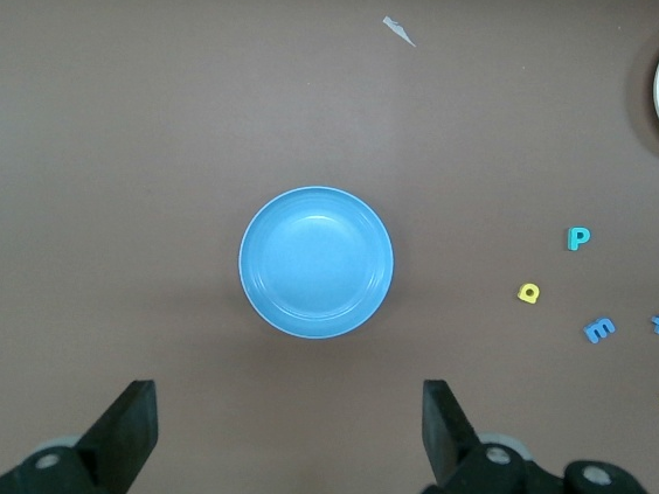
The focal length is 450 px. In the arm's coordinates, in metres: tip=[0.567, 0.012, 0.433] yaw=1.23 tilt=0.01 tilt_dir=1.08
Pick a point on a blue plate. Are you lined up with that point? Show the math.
Blue plate: at (317, 254)
Going straight down, the gripper lands at: (308, 237)
Offset right in the image ≈ 0.011 m
Offset up in the image ≈ -0.023 m
Image right, in the arm's axes = (cos(yaw), sin(yaw)) = (cos(1.23), sin(1.23)) = (0.334, 0.942)
Image up, in the arm's axes = (-sin(yaw), cos(yaw)) = (-0.942, 0.334)
Move = offset right × image right + offset up × image up = 0.011 × (0.334, 0.942) + (-0.023) × (-0.942, 0.334) = (0.025, 0.003) m
Target = tip + move = (0.567, 0.012) + (0.025, 0.003) = (0.592, 0.015) m
Distance to move = √(0.025² + 0.003²) = 0.025 m
Lined up (within 0.02 m)? 0.025 ≥ 0.02, so no
